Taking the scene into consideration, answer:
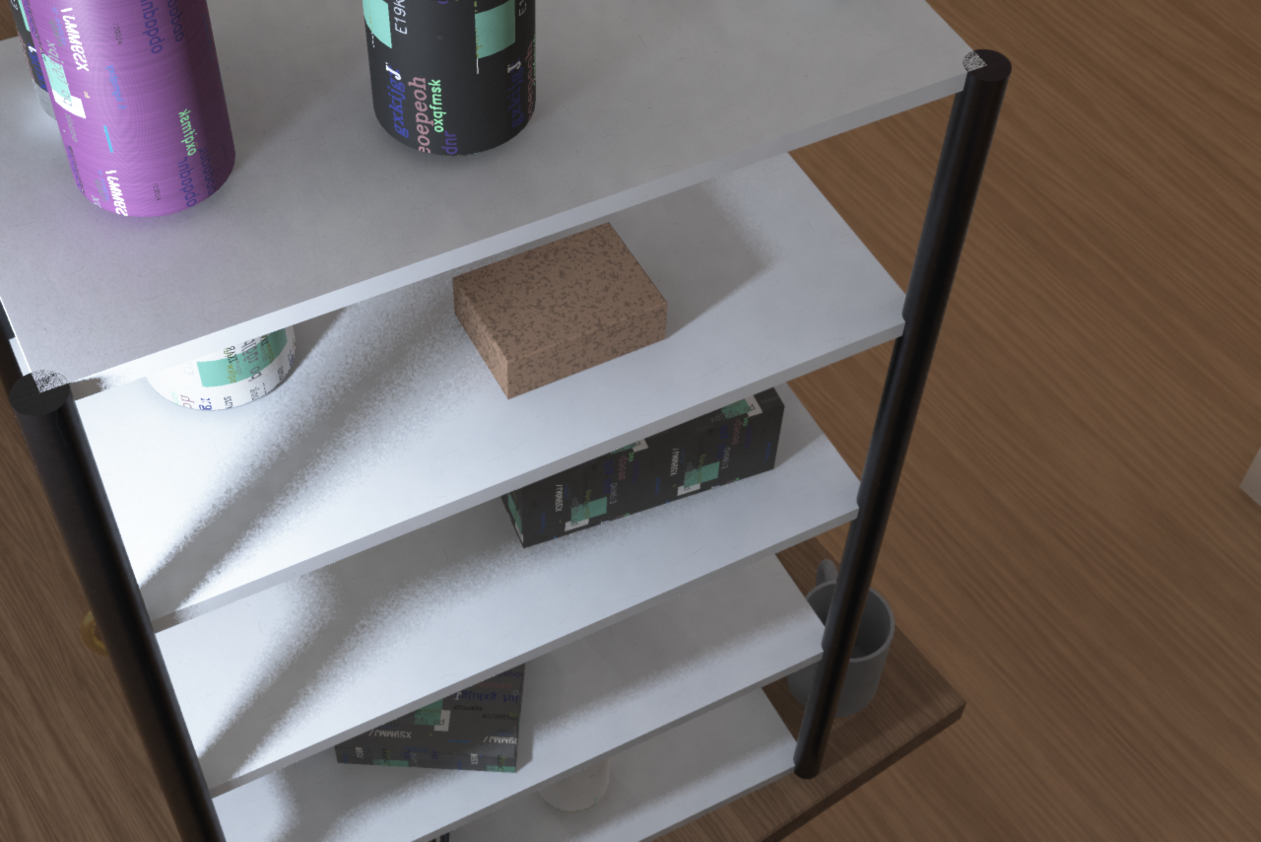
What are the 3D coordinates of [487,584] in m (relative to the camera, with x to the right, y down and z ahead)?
(-0.081, 0.092, 0.965)

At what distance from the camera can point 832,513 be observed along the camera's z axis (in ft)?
3.294

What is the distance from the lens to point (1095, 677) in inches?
89.71

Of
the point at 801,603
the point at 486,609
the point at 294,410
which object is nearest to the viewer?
the point at 294,410

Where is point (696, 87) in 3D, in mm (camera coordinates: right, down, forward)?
(29, -143, 736)

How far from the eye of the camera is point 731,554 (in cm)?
98.3

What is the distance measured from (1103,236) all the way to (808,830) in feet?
3.868

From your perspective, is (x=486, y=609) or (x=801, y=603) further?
(x=801, y=603)

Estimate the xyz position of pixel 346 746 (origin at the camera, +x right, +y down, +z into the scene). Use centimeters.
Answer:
(-17.5, 20.0, 105.6)

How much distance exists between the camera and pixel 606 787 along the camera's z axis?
1.238 meters

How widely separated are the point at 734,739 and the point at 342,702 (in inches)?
17.23

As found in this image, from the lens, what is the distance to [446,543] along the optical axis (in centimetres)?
98.0

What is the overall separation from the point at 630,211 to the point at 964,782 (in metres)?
1.444

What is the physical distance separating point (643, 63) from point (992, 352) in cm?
196.0

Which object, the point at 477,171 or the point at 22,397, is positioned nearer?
the point at 22,397

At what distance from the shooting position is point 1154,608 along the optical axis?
2349mm

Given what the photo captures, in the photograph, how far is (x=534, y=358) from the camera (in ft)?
2.696

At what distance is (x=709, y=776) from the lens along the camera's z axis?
125.8 centimetres

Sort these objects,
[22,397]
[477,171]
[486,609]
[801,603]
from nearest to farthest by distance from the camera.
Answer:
[22,397]
[477,171]
[486,609]
[801,603]

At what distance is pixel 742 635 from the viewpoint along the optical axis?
3.746 feet

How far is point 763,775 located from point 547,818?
0.162 meters

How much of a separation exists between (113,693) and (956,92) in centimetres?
83.3
